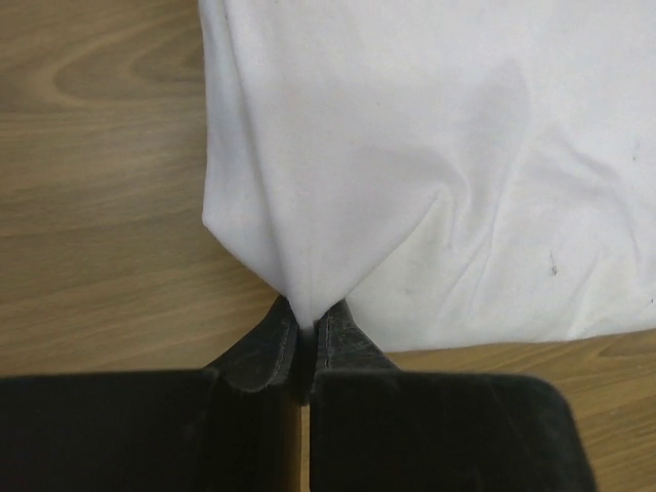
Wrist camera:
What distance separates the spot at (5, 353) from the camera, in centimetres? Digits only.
19.3

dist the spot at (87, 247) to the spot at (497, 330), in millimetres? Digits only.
217

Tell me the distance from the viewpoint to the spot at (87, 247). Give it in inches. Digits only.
7.4

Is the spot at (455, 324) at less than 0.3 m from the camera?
yes

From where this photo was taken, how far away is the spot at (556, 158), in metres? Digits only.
0.208

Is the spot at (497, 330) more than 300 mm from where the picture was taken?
no

